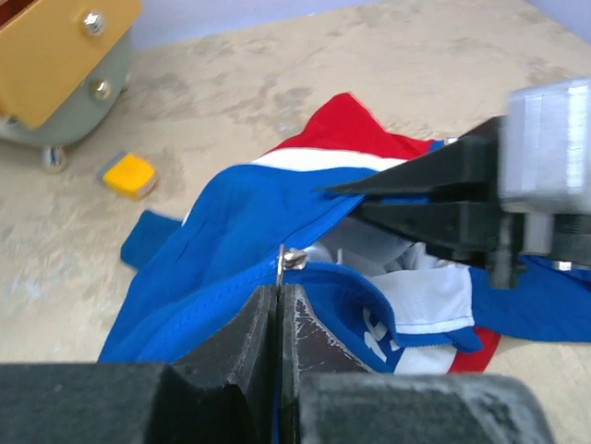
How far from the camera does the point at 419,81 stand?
0.58m

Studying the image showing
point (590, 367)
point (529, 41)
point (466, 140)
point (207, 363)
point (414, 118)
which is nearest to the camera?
point (207, 363)

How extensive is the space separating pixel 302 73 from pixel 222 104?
0.429ft

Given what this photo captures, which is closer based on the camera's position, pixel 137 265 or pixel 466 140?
pixel 466 140

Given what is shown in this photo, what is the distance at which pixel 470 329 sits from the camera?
32.1 centimetres

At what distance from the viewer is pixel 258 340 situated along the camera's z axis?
0.09 meters

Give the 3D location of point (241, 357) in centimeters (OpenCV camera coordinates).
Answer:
(-1.1, 2.7, 8.0)

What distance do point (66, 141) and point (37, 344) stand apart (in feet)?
0.70

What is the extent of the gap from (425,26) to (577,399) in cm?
59.0

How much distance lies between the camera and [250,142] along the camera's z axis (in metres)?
0.49

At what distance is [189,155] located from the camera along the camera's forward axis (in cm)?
47.5

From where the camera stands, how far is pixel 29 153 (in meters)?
0.47

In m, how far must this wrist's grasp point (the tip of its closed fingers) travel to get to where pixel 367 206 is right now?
0.10

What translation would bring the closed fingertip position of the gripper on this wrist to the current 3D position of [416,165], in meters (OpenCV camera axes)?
(0.068, -0.056, 0.056)

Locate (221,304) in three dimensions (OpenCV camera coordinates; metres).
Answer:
(-0.030, 0.033, 0.159)

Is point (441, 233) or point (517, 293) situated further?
point (517, 293)

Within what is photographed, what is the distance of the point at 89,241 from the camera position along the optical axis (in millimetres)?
402

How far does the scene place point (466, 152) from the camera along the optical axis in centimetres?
17.5

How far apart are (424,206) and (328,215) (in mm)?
51

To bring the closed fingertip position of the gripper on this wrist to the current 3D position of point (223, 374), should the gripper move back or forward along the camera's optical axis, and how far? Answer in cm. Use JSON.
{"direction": "back", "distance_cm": 7.9}

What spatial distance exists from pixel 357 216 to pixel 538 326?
9.67 inches

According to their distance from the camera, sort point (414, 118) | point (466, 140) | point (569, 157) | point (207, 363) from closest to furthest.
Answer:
point (207, 363) < point (569, 157) < point (466, 140) < point (414, 118)

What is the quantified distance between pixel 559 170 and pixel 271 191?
0.17 meters

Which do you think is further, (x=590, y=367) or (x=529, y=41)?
(x=529, y=41)

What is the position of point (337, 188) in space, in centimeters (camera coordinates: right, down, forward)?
(2.6, -2.0, 24.2)

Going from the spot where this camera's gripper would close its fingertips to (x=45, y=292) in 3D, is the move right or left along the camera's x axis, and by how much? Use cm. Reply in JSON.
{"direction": "left", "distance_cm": 22.7}

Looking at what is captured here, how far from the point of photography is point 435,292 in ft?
1.06
